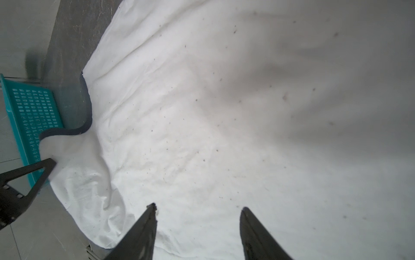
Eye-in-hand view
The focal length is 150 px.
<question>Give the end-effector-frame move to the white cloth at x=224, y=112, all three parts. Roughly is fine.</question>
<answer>Right: 2 cm, up: 3 cm, forward: 8 cm</answer>
